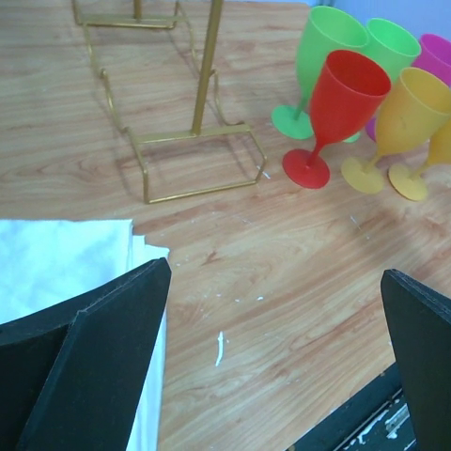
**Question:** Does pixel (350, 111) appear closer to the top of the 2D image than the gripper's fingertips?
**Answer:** Yes.

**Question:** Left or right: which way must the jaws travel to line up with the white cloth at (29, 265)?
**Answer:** left

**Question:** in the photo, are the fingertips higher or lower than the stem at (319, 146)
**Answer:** The fingertips are lower in the photo.

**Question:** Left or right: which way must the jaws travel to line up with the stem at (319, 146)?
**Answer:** right

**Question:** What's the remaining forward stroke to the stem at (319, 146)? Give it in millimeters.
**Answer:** Around 321 millimeters to go.

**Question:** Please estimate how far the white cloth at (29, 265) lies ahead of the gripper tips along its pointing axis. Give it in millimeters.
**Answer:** It's 101 millimeters.

